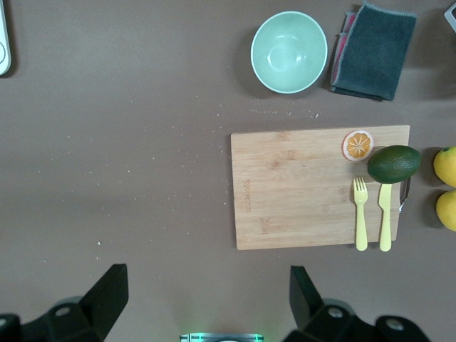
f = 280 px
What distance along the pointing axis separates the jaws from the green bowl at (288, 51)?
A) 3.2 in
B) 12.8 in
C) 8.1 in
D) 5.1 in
B

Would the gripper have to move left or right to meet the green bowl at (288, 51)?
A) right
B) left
A

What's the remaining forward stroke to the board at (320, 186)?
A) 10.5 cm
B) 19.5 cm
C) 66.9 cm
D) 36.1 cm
D

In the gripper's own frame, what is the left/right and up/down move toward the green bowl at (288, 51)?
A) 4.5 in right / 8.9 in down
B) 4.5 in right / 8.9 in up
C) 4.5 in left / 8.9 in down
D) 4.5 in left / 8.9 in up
B

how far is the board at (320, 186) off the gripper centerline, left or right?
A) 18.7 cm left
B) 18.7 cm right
B

